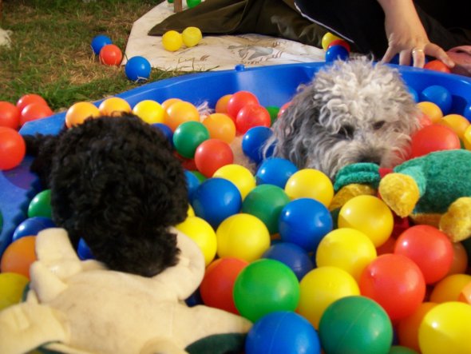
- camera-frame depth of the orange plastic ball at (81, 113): 1.322 metres
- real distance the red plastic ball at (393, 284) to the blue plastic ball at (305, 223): 0.164 metres
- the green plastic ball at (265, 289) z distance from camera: 0.849 metres
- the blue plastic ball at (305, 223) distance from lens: 1.007 metres
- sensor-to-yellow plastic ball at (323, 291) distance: 0.886 metres
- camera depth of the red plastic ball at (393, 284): 0.887 metres
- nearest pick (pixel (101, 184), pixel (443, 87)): pixel (101, 184)
